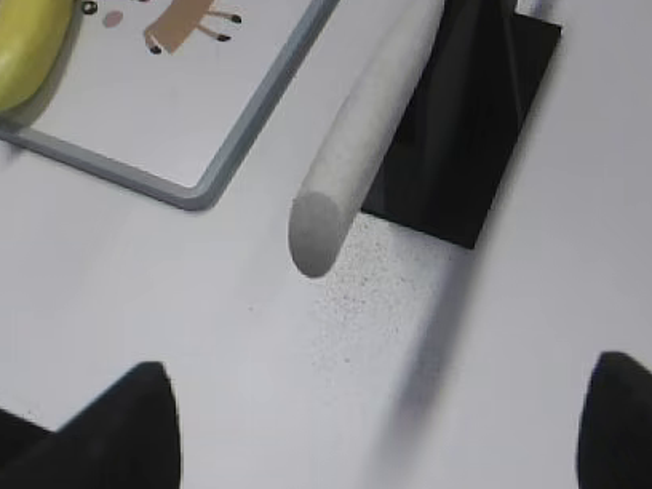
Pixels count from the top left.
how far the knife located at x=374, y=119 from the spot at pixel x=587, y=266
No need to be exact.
0.18 m.
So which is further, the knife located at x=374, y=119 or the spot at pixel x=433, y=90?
The spot at pixel x=433, y=90.
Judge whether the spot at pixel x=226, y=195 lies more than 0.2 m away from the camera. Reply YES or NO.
YES.
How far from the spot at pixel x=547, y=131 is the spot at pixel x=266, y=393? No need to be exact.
0.21 m.
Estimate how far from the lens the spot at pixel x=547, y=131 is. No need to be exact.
0.42 m.
